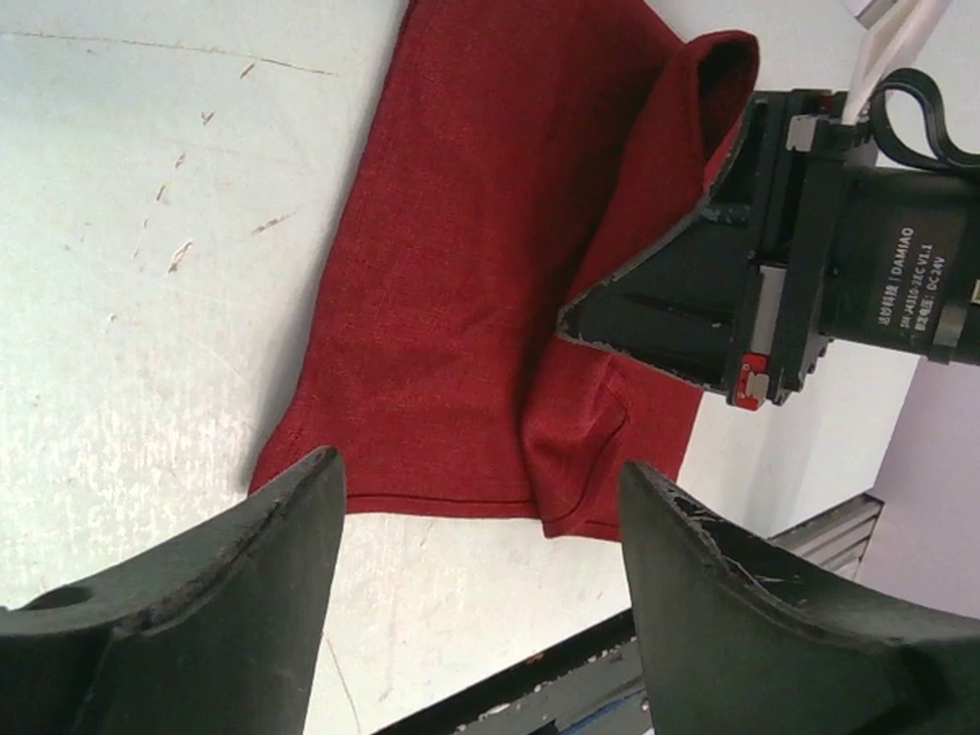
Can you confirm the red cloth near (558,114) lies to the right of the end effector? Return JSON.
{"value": true}
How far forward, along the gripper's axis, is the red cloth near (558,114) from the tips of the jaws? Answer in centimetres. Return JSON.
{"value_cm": 19.5}
